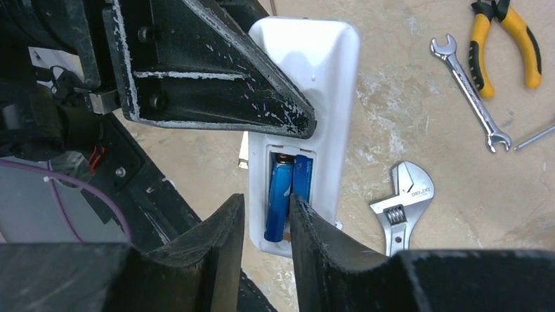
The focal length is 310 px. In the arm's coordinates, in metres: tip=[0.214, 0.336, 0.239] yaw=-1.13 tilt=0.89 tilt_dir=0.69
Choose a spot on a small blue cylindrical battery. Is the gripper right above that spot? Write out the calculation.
Small blue cylindrical battery: at (282, 176)
Going straight down, the gripper lands at: (270, 199)
Offset right in the picture ≈ 0.008 m
Offset up in the picture ≈ 0.012 m
Picture right, in the arm's axes = (cos(yaw), sin(yaw)) = (cos(-1.13), sin(-1.13)) = (0.427, -0.904)
Picture up, in the arm's axes = (-sin(yaw), cos(yaw)) = (0.904, 0.427)
Move = offset right × picture right + offset up × picture up = 0.008 × (0.427, -0.904) + 0.012 × (0.904, 0.427) = (0.014, -0.002) m
New position = tip + move = (0.214, 0.336) + (0.014, -0.002) = (0.228, 0.334) m
Distance to move = √(0.014² + (-0.002)²) = 0.014 m
Lined up (within 0.02 m)? 0.014 < 0.02, so yes
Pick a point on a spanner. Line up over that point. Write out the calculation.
Spanner: at (445, 52)
Going straight down, the gripper lands at: (270, 199)
Offset right in the picture ≈ 0.132 m
Offset up in the picture ≈ 0.134 m
Picture right, in the arm's axes = (cos(yaw), sin(yaw)) = (cos(-1.13), sin(-1.13)) = (0.427, -0.904)
Picture up, in the arm's axes = (-sin(yaw), cos(yaw)) = (0.904, 0.427)
Move = offset right × picture right + offset up × picture up = 0.132 × (0.427, -0.904) + 0.134 × (0.904, 0.427) = (0.178, -0.062) m
New position = tip + move = (0.214, 0.336) + (0.178, -0.062) = (0.392, 0.274) m
Distance to move = √(0.178² + (-0.062)²) = 0.188 m
Lined up already (within 0.02 m)? 0.188 ≥ 0.02, so no
